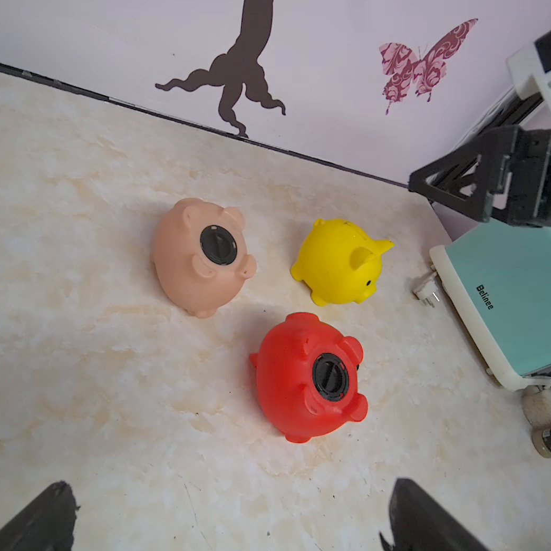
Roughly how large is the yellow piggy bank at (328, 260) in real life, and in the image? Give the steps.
Actual span ≈ 10.8 cm
Opposite edges: (301, 248), (375, 282)
Span in pixels = sqrt((375 - 301)^2 + (282 - 248)^2) = 81 px
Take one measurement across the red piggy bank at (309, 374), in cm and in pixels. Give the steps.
Actual span ≈ 10.2 cm
Opposite edges: (256, 385), (357, 366)
Span in pixels = sqrt((357 - 256)^2 + (385 - 366)^2) = 103 px
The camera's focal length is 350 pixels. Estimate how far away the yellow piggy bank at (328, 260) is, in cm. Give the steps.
Depth = focal length * actual span / span in pixels = 350 * 10.8 / 81 = 46.7 cm
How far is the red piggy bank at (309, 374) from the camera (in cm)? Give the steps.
Depth = focal length * actual span / span in pixels = 350 * 10.2 / 103 = 34.7 cm
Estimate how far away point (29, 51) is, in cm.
52.8
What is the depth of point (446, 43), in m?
0.666
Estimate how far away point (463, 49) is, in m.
0.684
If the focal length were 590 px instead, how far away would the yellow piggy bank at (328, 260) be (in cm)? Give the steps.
Depth = focal length * actual span / span in pixels = 590 * 10.8 / 81 = 78.7 cm
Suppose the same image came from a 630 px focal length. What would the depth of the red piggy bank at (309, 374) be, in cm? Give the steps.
Depth = focal length * actual span / span in pixels = 630 * 10.2 / 103 = 62.4 cm
